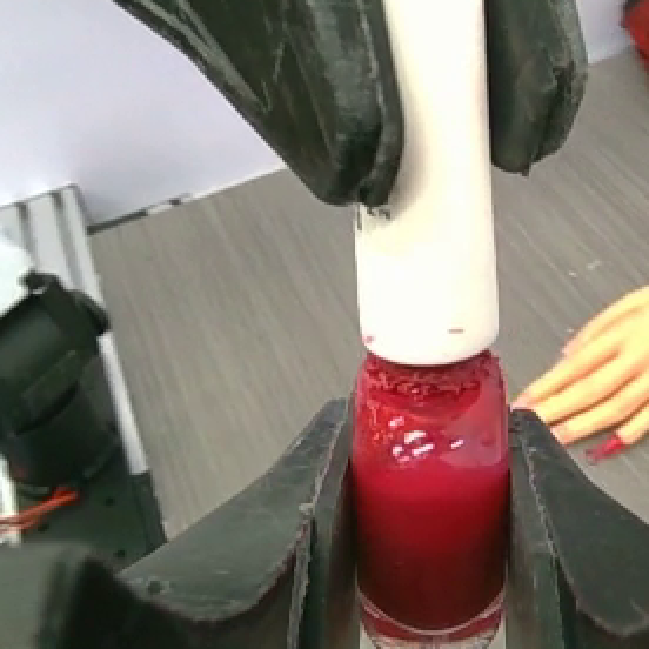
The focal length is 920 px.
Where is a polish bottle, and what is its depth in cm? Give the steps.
Pixel: (429, 480)
Opposite edges: (358, 306), (497, 306)
Span in the image = 497 - 358 = 139 px
Actual span ≈ 1.6 cm
Depth = focal length × actual span / span in the image = 920 × 1.6 / 139 = 10.6 cm
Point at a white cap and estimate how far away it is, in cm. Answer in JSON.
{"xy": [429, 269], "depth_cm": 10.2}
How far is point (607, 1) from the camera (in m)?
0.915
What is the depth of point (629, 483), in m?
0.531
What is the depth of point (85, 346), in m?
0.505
